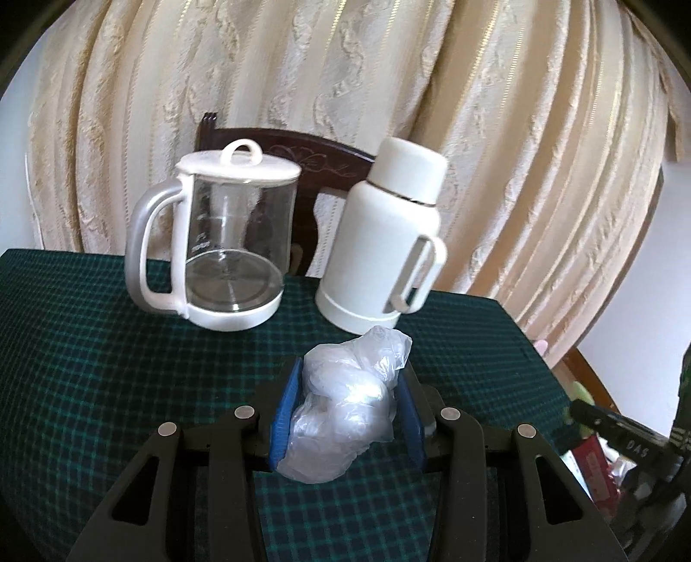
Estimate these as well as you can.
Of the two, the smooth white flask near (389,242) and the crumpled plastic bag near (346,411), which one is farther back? The smooth white flask
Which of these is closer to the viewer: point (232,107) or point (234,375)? Point (234,375)
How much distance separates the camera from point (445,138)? 38.8 centimetres
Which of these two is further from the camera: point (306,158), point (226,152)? Point (306,158)
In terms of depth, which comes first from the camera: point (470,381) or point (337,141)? Point (470,381)
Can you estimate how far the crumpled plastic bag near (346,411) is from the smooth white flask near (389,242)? 22.2 centimetres
